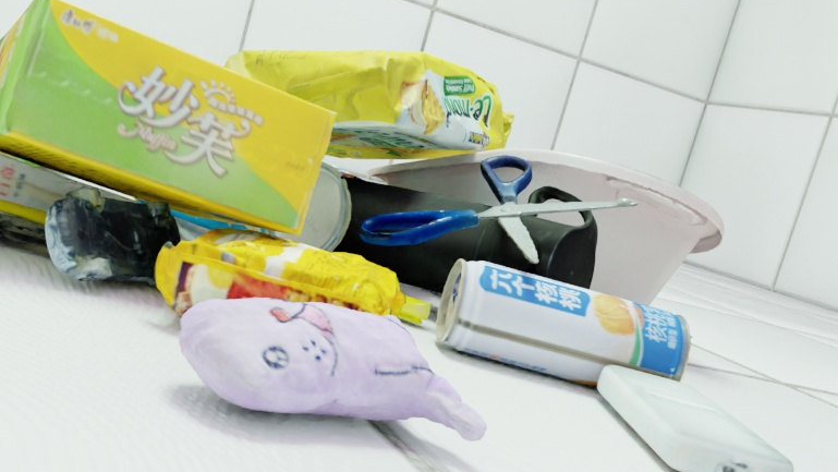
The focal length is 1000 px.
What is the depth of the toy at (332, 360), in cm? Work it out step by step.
Opposite edges: (180, 348), (451, 385)
Real size parallel to the image plane ≈ 9.9 cm
Apparent size = √((451 - 180)² + (385 - 348)²) = 274 px
Depth = focal length · real size / apparent size = 1000 · 9.9 / 274 = 36.1 cm
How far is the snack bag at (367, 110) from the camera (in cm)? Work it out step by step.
Opposite edges: (232, 70), (477, 74)
Real size parallel to the image plane ≈ 18.7 cm
Apparent size = √((477 - 232)² + (74 - 70)²) = 245 px
Depth = focal length · real size / apparent size = 1000 · 18.7 / 245 = 76.3 cm
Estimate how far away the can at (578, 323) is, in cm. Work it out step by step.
Opposite edges: (440, 298), (686, 363)
Real size parallel to the image plane ≈ 14.5 cm
Apparent size = √((686 - 440)² + (363 - 298)²) = 254 px
Depth = focal length · real size / apparent size = 1000 · 14.5 / 254 = 57.1 cm
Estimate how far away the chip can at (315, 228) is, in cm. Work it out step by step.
Opposite edges: (183, 237), (347, 187)
Real size parallel to the image plane ≈ 12.6 cm
Apparent size = √((347 - 183)² + (237 - 187)²) = 171 px
Depth = focal length · real size / apparent size = 1000 · 12.6 / 171 = 73.7 cm
